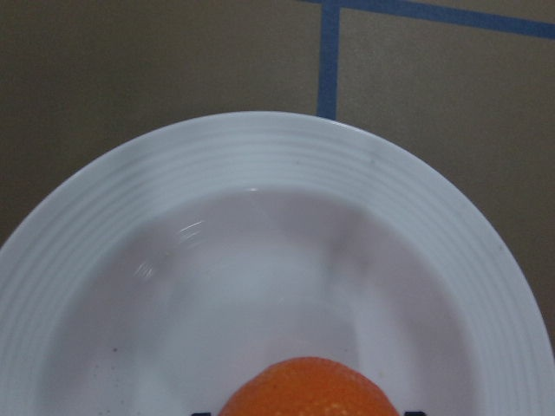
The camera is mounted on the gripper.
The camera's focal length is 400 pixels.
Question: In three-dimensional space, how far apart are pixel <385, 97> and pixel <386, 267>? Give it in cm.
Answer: 9.1

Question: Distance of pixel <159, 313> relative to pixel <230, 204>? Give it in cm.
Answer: 5.2

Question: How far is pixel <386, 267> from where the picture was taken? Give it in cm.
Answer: 16.6

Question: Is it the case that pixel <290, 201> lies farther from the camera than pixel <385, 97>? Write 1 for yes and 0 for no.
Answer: 0

